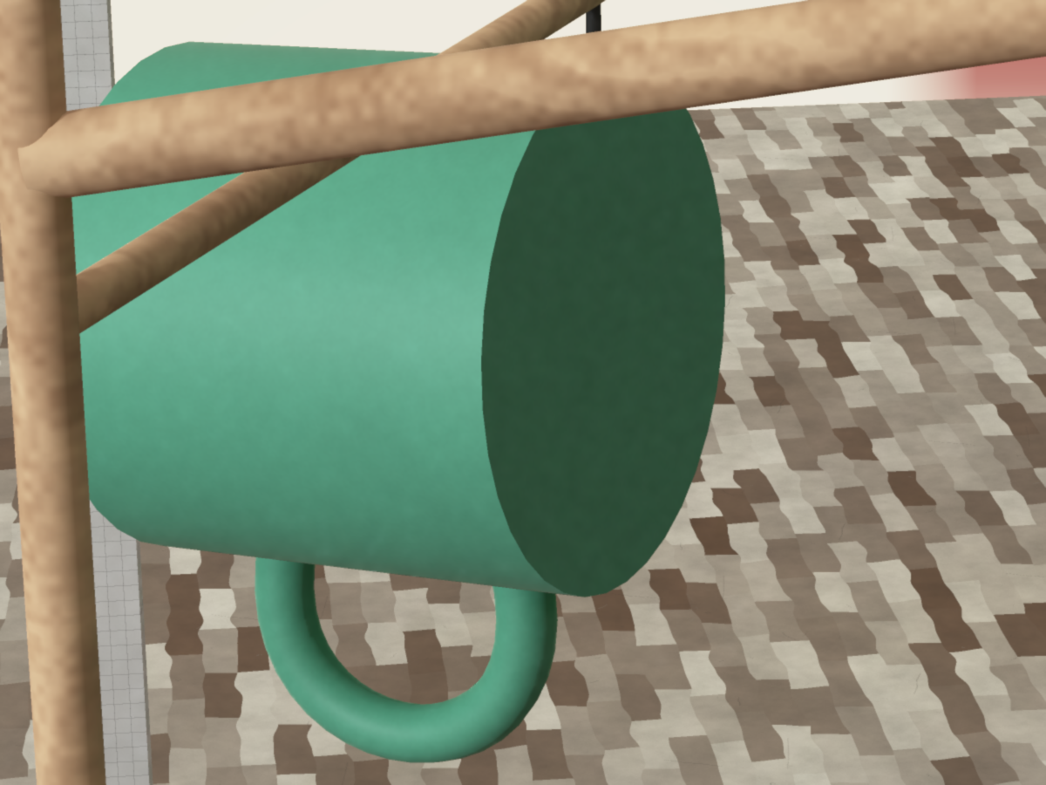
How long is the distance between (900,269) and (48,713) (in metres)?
3.541

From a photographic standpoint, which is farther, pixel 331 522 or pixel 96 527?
pixel 96 527

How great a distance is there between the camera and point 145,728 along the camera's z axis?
7.557 feet

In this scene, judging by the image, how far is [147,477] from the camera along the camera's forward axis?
0.584 m

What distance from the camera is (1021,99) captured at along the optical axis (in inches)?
182.20

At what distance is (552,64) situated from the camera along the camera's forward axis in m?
0.417

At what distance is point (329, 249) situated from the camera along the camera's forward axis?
1.827 ft

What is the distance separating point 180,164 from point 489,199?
4.97 inches

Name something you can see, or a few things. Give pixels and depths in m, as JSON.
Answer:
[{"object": "mug", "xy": [415, 381], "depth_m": 0.550}]

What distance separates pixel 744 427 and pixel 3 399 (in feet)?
2.362

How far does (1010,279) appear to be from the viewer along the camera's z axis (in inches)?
154.32

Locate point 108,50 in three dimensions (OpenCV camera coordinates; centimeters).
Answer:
(-24.1, -19.9, 216.4)

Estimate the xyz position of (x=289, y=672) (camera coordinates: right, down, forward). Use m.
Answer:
(-0.039, 0.047, 0.624)

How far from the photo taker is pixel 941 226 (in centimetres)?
411.1

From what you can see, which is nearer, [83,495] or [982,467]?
[83,495]

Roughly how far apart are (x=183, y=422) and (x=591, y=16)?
0.088 metres

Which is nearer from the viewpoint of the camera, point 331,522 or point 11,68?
point 11,68

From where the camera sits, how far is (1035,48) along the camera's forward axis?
408mm
